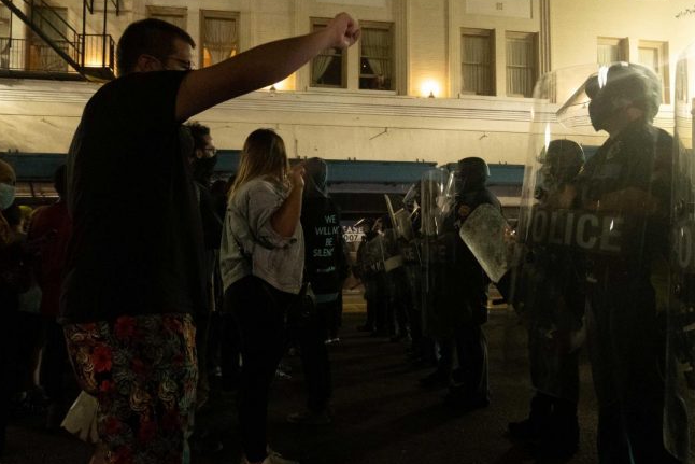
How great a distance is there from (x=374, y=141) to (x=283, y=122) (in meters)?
2.44

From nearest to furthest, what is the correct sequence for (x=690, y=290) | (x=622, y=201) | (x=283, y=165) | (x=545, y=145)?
(x=690, y=290) → (x=622, y=201) → (x=545, y=145) → (x=283, y=165)

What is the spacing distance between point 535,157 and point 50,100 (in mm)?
15446

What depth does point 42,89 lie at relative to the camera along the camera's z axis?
1572cm

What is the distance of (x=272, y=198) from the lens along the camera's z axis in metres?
3.41

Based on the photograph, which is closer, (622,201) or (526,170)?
(622,201)

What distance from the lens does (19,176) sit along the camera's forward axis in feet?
45.9

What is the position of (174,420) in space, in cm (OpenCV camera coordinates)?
(-48, 52, 181)

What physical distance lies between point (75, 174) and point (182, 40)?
0.60 meters

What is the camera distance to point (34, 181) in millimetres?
14359

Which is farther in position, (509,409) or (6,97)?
(6,97)

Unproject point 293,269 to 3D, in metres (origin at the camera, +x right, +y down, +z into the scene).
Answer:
(-0.30, 0.21, 3.59)

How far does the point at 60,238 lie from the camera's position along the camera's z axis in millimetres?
4519

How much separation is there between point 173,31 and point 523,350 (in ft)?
6.82

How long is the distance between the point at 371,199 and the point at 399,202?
0.86 m

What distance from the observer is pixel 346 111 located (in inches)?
655

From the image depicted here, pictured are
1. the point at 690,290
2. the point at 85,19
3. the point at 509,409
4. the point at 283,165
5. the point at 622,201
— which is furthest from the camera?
the point at 85,19

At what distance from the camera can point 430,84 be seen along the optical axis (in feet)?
55.5

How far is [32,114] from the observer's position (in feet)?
51.8

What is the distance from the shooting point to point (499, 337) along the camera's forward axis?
9.19 meters

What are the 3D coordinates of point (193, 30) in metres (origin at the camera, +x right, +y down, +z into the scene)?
(-3.88, -5.08, 16.18)

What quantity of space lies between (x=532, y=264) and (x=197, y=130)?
7.56 feet
